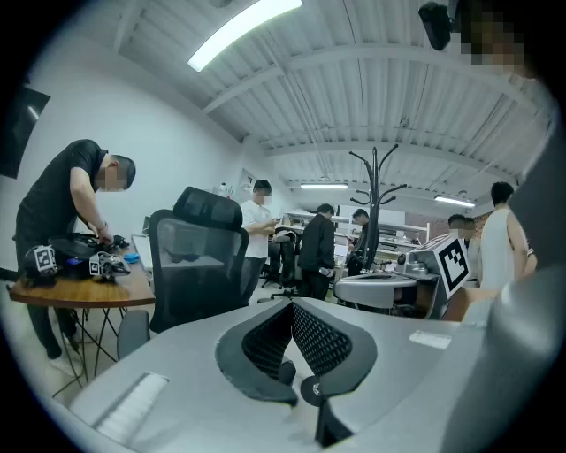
Q: how far away is the chair seen at (196, 266) from the camera in this shot
Roughly is fine. Tell me briefly.
A: Depth: 2 feet.
Q: What's the spatial distance between the coat rack seen at (376, 208) and the spot at (255, 238)? Roughly is fine. Tell me briefly.
A: Around 3 feet.
Q: Estimate the camera's range to the coat rack seen at (376, 208). Roughly is fine. Tell me briefly.
A: Its depth is about 2 feet.
Q: Which one is closer to the lens, the spot at (316, 226) or the spot at (239, 161), in this image? Tell me briefly.
A: It's the spot at (316, 226).
Q: Give me the depth of the spot at (255, 238). Roughly is fine. Tell me briefly.
A: Approximately 4 feet.
Q: Tell me the distance between the camera and the spot at (284, 231). Roughly is fine. Tell me briefly.
A: I'd say 6 feet.
Q: depth from camera for the spot at (207, 153)
Roughly is fine. Tell me briefly.
A: 6 feet, roughly.
